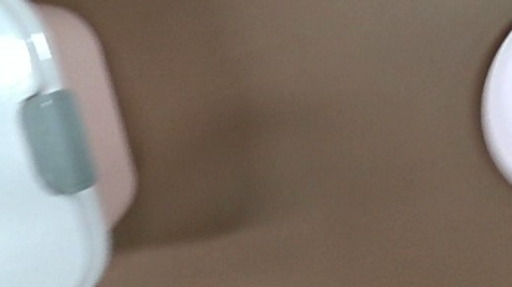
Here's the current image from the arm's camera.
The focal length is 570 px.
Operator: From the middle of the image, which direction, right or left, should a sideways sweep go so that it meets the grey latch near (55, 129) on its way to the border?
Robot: left
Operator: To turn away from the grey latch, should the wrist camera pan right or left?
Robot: right
